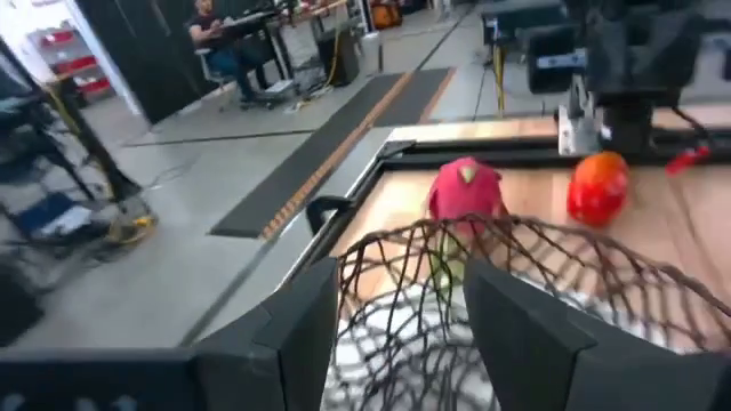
Q: When you look at this picture and think about how far things are from the camera, which would you say is nearer, the spot at pixel (23, 328) or the spot at pixel (230, 193)?
A. the spot at pixel (23, 328) B. the spot at pixel (230, 193)
A: A
Q: Which one is more distant from the lens: the spot at pixel (211, 206) or the spot at pixel (459, 166)?
A. the spot at pixel (459, 166) B. the spot at pixel (211, 206)
A: B
Q: Does the camera see the spot at pixel (543, 185) at a greater distance than the spot at pixel (607, 45)?
A. No B. Yes
A: B
Q: please estimate depth for the spot at pixel (508, 330)
A. 3.1 in B. 5.6 in C. 1.7 in
A: A
Q: Checking: how far is the spot at pixel (459, 166) from the spot at pixel (211, 206)?
A. 104.2 in B. 61.9 in C. 36.8 in D. 21.9 in
A: A
